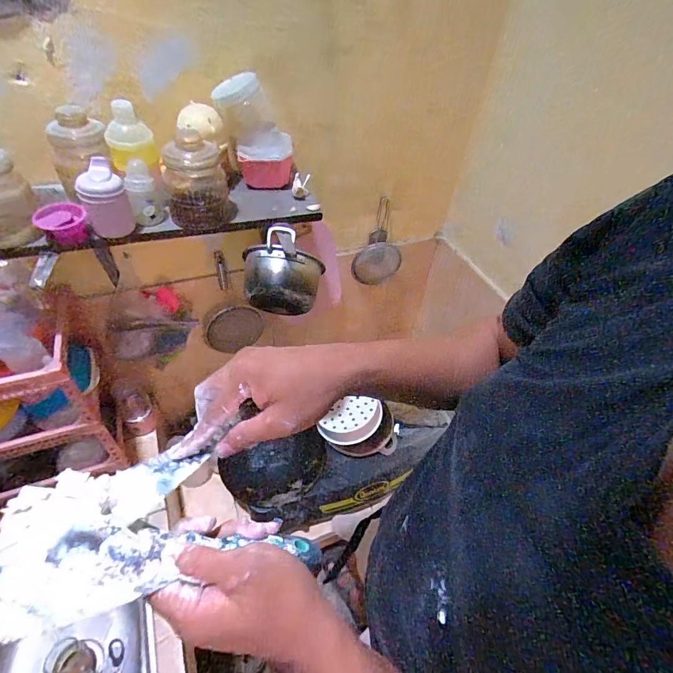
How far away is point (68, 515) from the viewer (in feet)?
0.800

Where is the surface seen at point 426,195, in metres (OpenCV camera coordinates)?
(0.234, -0.366, 1.010)

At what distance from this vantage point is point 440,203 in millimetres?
1038

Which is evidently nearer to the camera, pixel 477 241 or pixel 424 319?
pixel 477 241

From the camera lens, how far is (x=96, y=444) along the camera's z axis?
3.128 ft

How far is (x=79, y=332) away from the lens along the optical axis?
35.98 inches

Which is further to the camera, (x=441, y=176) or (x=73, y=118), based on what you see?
(x=441, y=176)

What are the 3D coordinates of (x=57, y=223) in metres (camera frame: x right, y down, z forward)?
(-0.439, -0.179, 0.612)

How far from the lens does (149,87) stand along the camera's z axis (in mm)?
710

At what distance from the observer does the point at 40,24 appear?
598mm

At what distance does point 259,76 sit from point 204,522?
71.5 centimetres

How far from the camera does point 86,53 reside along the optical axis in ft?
2.115

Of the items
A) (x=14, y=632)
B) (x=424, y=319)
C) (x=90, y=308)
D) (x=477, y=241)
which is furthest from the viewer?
(x=424, y=319)

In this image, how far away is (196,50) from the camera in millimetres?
643

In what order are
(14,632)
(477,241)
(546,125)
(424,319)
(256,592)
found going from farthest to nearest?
(424,319) > (477,241) > (546,125) > (256,592) > (14,632)

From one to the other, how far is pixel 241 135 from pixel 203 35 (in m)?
0.163

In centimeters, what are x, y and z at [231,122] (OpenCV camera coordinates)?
(-19.2, -39.0, 70.8)

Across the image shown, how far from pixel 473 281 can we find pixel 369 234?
1.247ft

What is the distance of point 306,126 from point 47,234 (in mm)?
497

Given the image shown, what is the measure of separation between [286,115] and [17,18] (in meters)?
0.421

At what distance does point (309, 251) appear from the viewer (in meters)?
1.079

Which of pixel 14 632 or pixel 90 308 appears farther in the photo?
pixel 90 308

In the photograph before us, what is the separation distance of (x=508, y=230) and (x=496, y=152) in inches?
8.67
